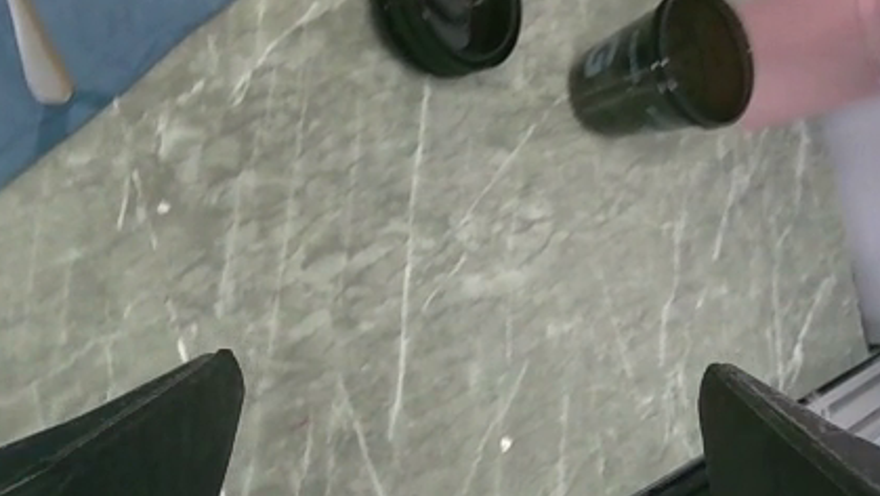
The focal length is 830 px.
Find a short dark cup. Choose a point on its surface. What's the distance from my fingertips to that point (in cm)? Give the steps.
Where the fingertips would meet: pixel (466, 376), depth ≈ 14.9 cm
Short dark cup: pixel (677, 72), depth ≈ 49.1 cm
Ahead = object depth − fingertip depth = 49.1 − 14.9 = 34.2 cm
Right of the fingertips ≈ 11.2 cm
Down from the fingertips ≈ -14.1 cm
Total distance = √(ahead² + right² + down²) = √(34.2² + 11.2² + (-14.1)²) = 38.7 cm
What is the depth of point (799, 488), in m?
0.099
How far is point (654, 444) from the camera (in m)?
0.593
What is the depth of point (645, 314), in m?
0.599
